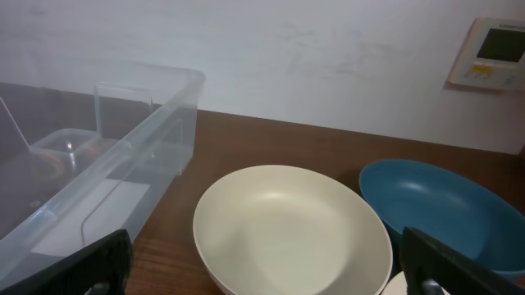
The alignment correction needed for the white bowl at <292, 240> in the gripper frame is 3.7 cm right and 16.2 cm down.
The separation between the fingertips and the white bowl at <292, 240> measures 23.8 cm.
